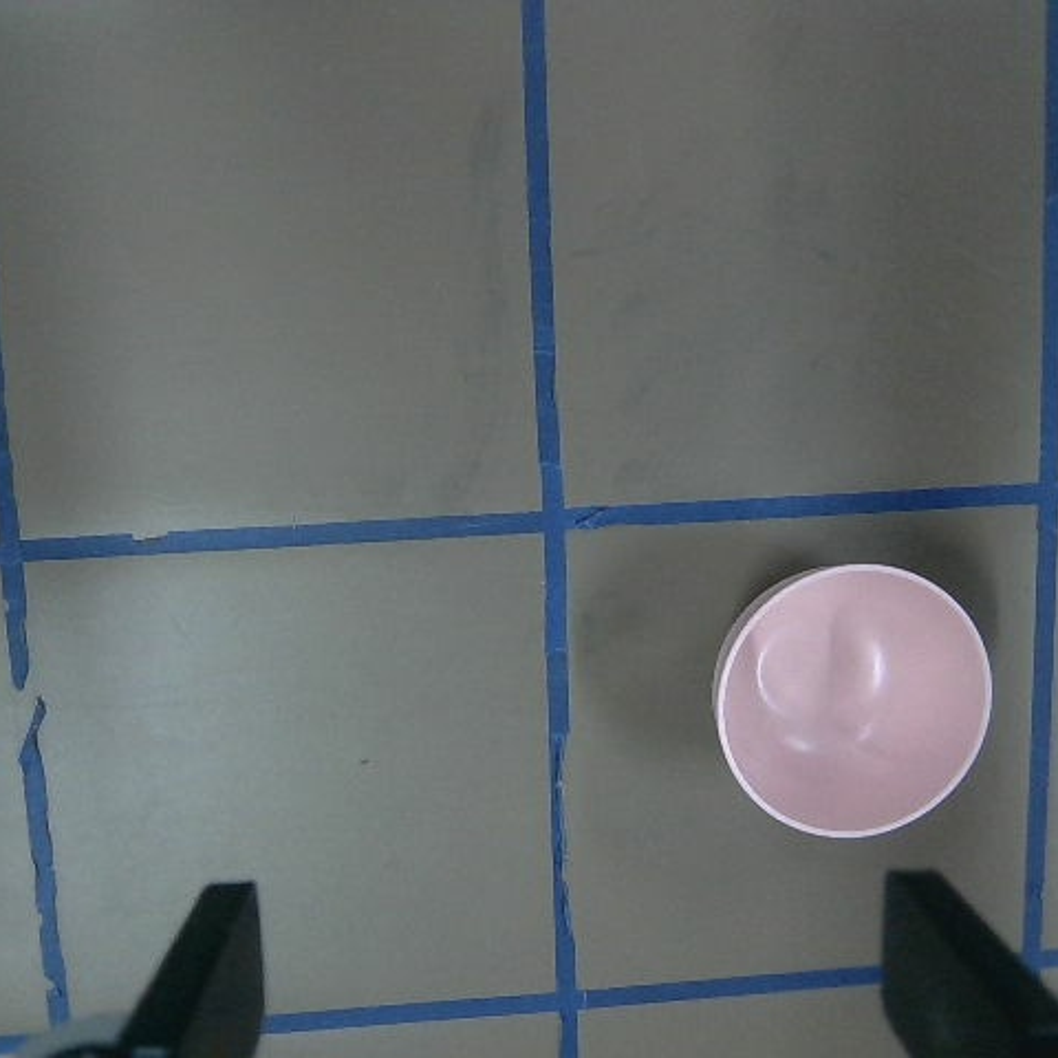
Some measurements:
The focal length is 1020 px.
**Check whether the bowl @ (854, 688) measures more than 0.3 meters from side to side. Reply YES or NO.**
NO

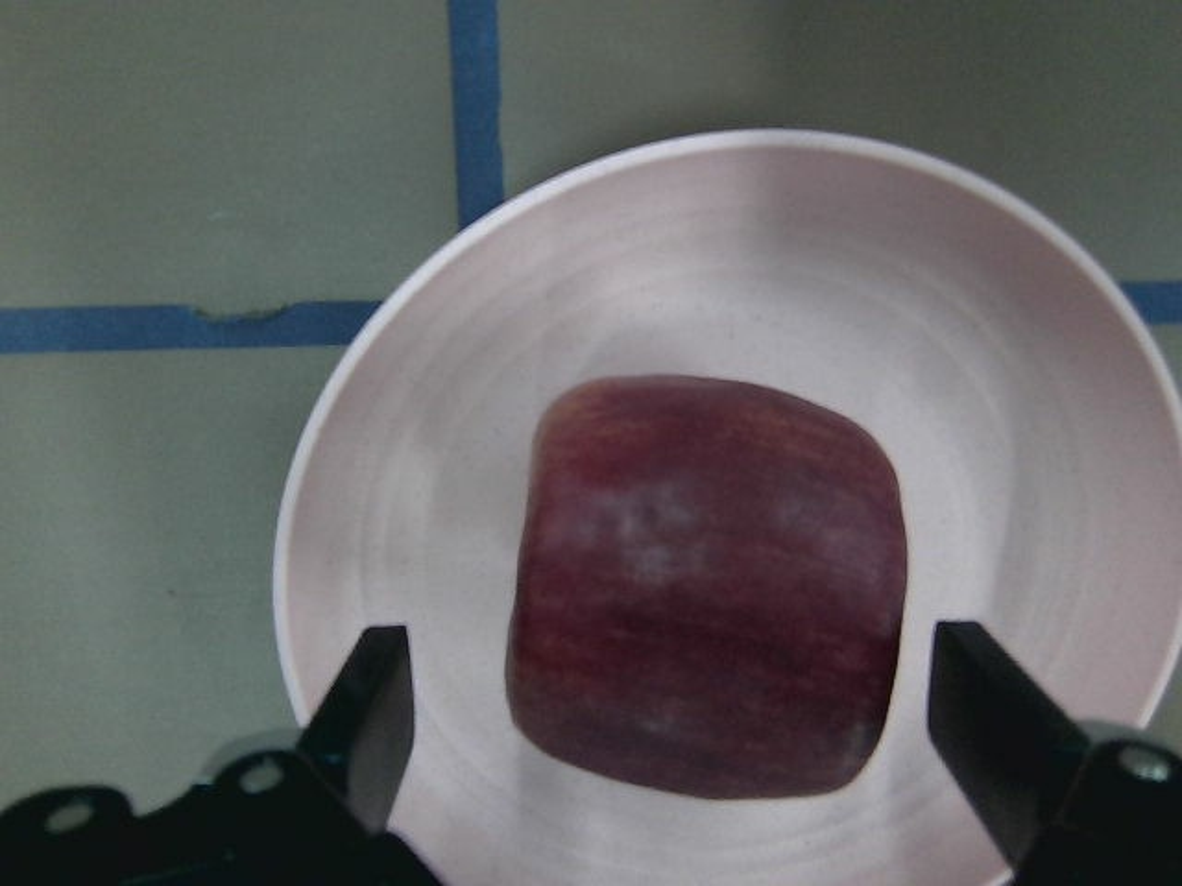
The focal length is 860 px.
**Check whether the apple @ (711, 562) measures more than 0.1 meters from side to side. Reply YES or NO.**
NO

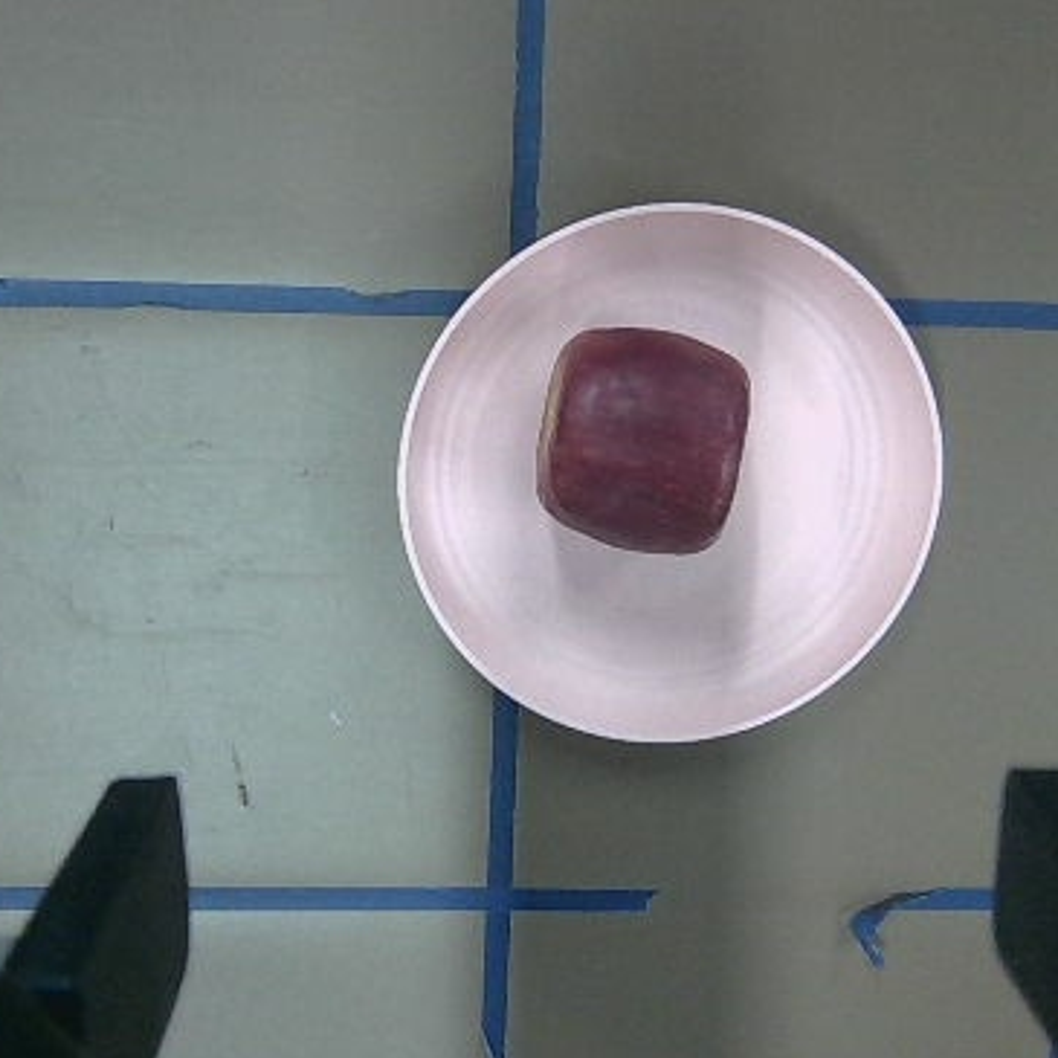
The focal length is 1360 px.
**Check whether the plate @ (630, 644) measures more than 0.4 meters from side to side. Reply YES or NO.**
NO

